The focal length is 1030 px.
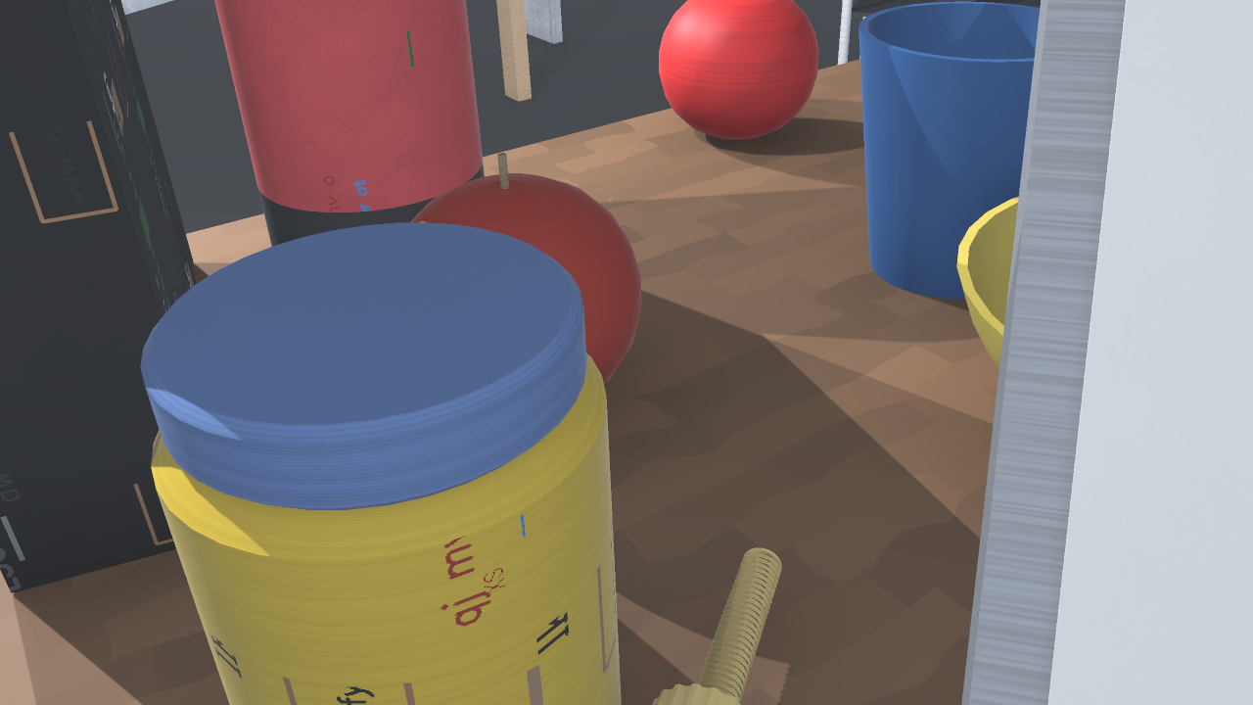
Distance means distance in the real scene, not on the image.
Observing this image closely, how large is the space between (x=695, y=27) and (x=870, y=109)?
0.511 ft

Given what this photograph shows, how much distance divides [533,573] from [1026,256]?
8.6cm

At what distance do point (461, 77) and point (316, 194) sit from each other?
2.67 inches

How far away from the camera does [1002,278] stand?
1.091 ft

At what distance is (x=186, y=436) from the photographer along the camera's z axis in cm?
14.7

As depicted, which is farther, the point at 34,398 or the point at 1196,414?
the point at 34,398

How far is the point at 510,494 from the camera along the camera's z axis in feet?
0.506

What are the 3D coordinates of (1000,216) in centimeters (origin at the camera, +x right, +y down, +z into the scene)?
(12.1, -4.4, 33.4)

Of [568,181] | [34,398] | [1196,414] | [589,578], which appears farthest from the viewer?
[568,181]

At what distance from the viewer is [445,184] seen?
386 millimetres

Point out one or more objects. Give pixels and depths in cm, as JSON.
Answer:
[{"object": "cup", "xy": [941, 130], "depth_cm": 34.9}, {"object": "jar", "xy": [391, 472], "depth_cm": 14.3}]

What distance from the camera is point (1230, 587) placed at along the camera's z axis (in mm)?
121

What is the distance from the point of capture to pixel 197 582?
0.163 meters

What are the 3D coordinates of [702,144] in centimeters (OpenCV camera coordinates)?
(4.0, -10.8, 53.7)

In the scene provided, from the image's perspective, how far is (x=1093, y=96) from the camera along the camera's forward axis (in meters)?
0.128

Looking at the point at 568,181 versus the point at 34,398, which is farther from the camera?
the point at 568,181

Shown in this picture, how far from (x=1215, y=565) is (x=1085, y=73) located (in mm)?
61

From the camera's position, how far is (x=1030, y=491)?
0.127 meters
